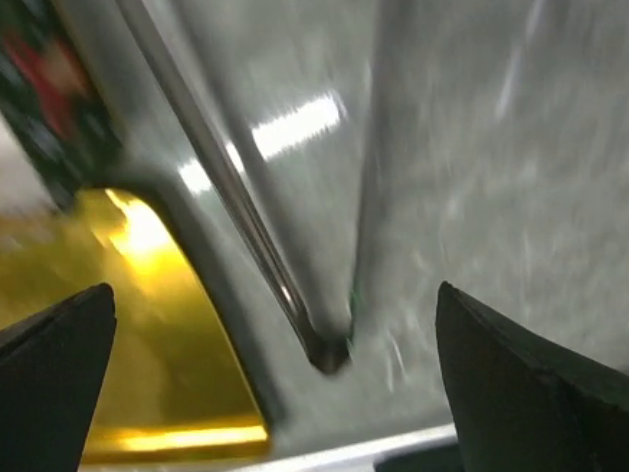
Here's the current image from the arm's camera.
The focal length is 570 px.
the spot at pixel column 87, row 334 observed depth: 13.0 cm
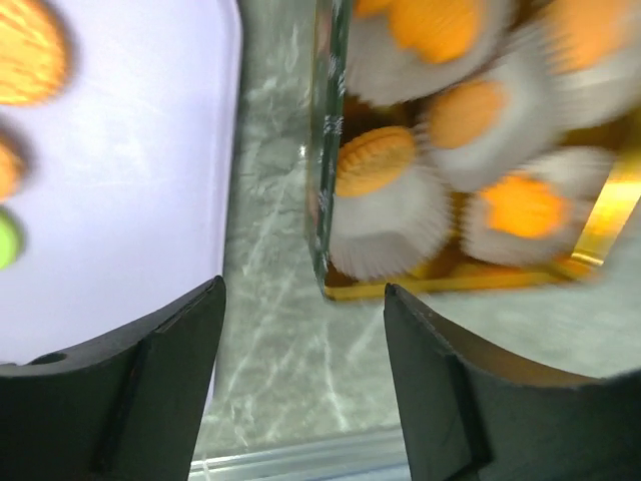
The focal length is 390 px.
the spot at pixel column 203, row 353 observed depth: 12.4 cm
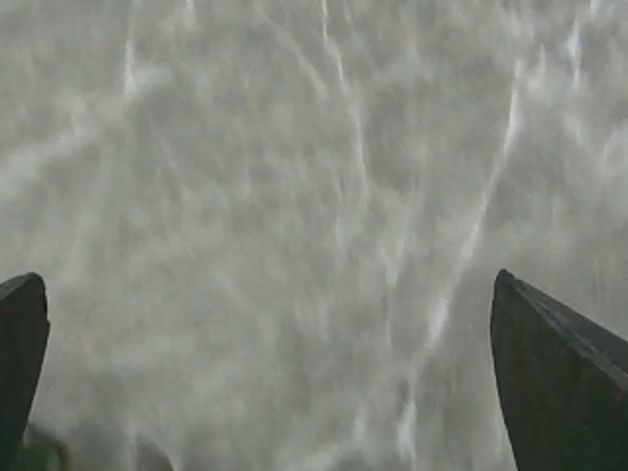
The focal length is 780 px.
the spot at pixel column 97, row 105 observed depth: 34.8 cm
